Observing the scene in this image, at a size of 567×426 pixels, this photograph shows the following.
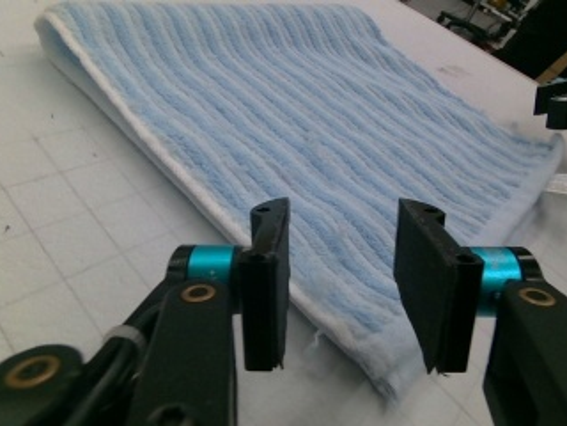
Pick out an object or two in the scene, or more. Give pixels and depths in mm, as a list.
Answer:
- towel [321,134]: 235 mm

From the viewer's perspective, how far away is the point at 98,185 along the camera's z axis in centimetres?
15.9

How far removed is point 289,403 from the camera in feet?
0.389

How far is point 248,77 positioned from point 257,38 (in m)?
0.052

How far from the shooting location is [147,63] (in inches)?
9.20

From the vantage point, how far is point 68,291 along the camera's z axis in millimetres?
125

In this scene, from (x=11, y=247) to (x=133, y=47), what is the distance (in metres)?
0.152

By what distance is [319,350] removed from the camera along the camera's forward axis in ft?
0.442

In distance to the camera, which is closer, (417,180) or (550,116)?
(417,180)

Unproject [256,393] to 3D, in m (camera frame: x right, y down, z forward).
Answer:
(-0.008, 0.055, 0.118)

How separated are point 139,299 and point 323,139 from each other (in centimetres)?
14.5

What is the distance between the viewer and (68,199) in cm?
15.0

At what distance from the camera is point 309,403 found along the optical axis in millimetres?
120

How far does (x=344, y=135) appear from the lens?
0.243 metres

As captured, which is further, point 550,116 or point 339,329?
point 550,116

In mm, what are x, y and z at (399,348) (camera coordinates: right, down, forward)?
(42, 49, 137)

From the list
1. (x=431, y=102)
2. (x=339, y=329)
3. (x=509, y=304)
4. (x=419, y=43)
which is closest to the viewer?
(x=509, y=304)

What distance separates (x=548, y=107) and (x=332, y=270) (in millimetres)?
232
